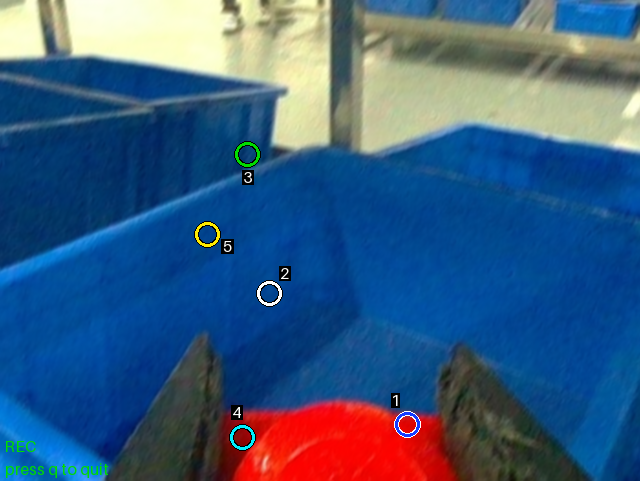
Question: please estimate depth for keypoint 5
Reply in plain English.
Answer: Roughly 22.5 inches.

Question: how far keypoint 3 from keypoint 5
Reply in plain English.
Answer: My estimate is 24.3 inches.

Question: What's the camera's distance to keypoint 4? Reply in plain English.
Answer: I'd estimate 3.4 inches.

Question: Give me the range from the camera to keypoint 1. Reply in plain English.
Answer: Its depth is about 3.4 inches.

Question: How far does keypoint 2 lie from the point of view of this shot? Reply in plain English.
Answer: 26.8 inches.

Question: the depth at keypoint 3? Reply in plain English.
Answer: Approximately 46.2 inches.

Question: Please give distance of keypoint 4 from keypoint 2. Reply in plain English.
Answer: They're about 23.5 inches apart.

